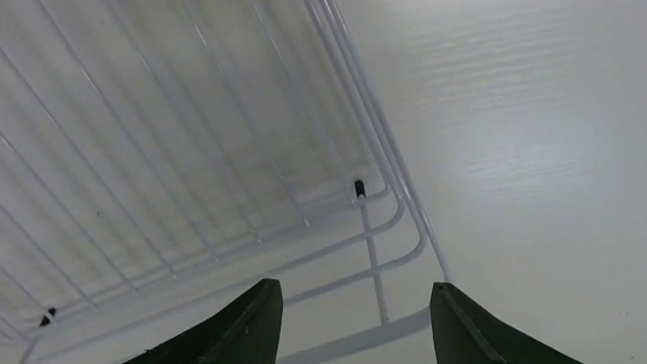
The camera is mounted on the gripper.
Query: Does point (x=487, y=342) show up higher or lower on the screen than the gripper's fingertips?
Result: lower
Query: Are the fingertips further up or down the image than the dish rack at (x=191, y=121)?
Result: down
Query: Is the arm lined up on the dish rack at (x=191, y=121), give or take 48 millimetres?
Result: no
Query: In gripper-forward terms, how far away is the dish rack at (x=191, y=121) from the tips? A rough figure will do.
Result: approx. 135 millimetres
